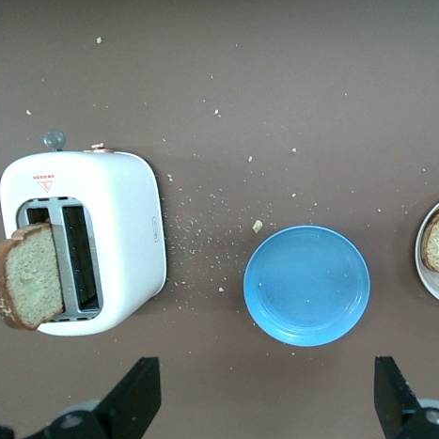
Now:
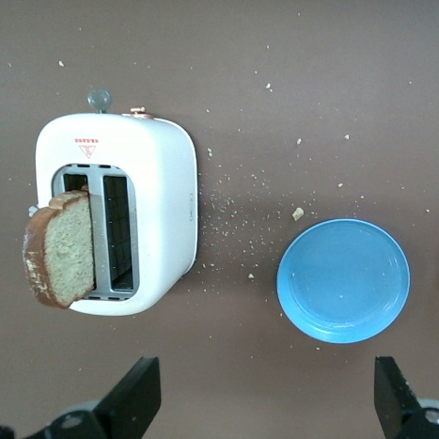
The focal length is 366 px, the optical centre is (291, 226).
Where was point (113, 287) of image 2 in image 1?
[81, 308]
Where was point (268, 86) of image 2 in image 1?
[216, 112]
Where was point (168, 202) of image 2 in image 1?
[125, 225]
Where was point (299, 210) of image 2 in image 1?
[258, 222]
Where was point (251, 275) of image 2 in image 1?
[221, 289]
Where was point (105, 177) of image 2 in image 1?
[65, 208]
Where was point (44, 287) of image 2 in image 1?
[9, 310]
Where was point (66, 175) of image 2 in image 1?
[29, 209]
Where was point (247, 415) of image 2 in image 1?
[234, 427]
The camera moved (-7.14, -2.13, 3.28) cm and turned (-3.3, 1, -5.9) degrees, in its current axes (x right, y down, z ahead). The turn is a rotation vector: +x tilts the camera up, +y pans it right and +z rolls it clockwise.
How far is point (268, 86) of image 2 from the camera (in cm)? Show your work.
Same point in image 1: (216, 112)
Lens distortion: small
Corrected for the turn = (216, 112) rotated by (3.3, -1, 5.9) degrees = (221, 80)
Disparity in x = 221 − 268 = -47 px
Pixels from centre = 221 − 291 = -70 px
Depth = (focal length × move right − pixels from centre × move ahead) ÷ disparity = (366 × (-7.14) − (-70) × 3.28) ÷ (-47) = (-2613.24 − (-229.6)) ÷ (-47) = -2383.64 ÷ (-47) = 50.7 cm
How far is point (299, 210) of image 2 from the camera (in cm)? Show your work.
Same point in image 1: (258, 222)
Lens distortion: small
Corrected for the turn = (258, 222) rotated by (3.3, -1, 5.9) degrees = (253, 197)
Disparity in x = 253 − 299 = -46 px
Pixels from centre = 253 − 291 = -38 px
Depth = (focal length × move right − pixels from centre × move ahead) ÷ disparity = (366 × (-7.14) − (-38) × 3.28) ÷ (-46) = (-2613.24 − (-124.64)) ÷ (-46) = -2488.6 ÷ (-46) = 54.1 cm
